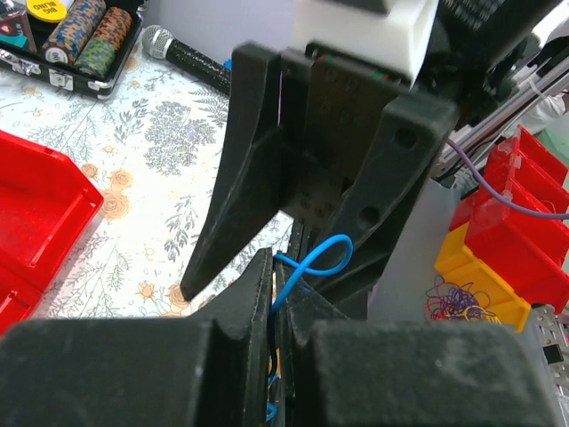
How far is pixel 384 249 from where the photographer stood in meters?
0.17

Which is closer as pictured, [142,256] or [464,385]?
[464,385]

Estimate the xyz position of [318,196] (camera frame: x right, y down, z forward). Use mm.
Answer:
(22, -11, 188)

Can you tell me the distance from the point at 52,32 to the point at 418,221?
26.89 inches

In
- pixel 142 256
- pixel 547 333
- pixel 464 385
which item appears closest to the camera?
pixel 464 385

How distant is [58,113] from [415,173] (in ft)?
1.63

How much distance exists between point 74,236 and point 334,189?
0.30 metres

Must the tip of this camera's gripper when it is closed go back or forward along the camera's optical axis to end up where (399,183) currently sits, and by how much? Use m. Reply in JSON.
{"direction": "back", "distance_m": 0.022}

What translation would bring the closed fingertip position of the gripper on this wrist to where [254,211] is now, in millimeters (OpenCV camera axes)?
(-11, -21, 39)

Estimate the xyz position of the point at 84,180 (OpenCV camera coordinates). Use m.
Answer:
(-0.206, -0.039, 0.370)

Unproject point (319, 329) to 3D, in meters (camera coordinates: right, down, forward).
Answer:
(0.004, 0.011, 0.034)

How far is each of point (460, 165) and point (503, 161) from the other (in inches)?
5.05

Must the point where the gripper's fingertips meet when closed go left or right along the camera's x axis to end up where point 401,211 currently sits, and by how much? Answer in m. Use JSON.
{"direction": "right", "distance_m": 0.055}

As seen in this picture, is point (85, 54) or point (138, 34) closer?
point (85, 54)

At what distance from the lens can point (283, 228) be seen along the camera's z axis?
520 millimetres

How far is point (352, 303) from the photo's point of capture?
499mm

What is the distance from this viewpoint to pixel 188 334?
33 millimetres

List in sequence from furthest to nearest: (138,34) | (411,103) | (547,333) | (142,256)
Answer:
(547,333) → (138,34) → (142,256) → (411,103)

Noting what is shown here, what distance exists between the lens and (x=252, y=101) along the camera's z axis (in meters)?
0.16

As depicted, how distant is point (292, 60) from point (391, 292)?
18.39 inches

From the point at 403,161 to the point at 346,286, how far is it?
0.08m

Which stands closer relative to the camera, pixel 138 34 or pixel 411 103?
pixel 411 103

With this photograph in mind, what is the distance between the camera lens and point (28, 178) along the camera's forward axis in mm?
372

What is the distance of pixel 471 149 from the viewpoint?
0.73 metres

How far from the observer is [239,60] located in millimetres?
150

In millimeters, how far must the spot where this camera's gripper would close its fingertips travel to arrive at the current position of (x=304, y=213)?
61

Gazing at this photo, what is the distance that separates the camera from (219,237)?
0.557 ft
